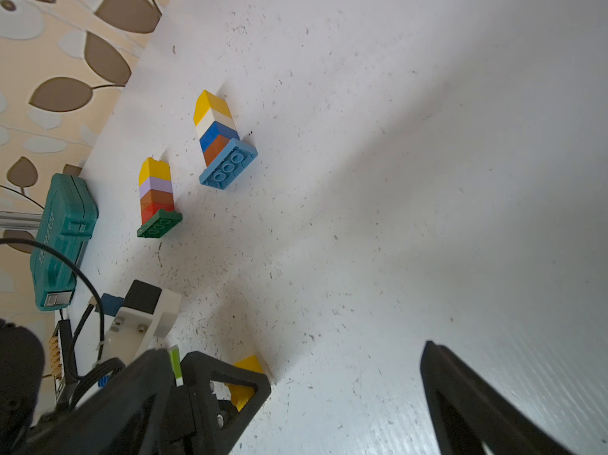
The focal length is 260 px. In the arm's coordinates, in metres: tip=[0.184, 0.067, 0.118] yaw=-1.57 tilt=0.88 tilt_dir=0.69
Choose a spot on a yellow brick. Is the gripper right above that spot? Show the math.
Yellow brick: at (208, 102)
Going straight down, the gripper lands at: (391, 317)
Error right in the picture ≈ -0.185 m
Error up in the picture ≈ 0.208 m
Picture right, in the arm's axes = (cos(yaw), sin(yaw)) = (cos(-1.57), sin(-1.57)) = (0.001, -1.000)
Picture up, in the arm's axes = (-sin(yaw), cos(yaw)) = (1.000, 0.001)
Move = error right × picture right + error up × picture up = -0.185 × (0.001, -1.000) + 0.208 × (1.000, 0.001) = (0.208, 0.185) m
Target = tip + move = (0.184, 0.067) + (0.208, 0.185) = (0.392, 0.252) m
Distance to move = √(0.208² + 0.185²) = 0.278 m
Lined up (within 0.02 m)? 0.278 ≥ 0.02, so no
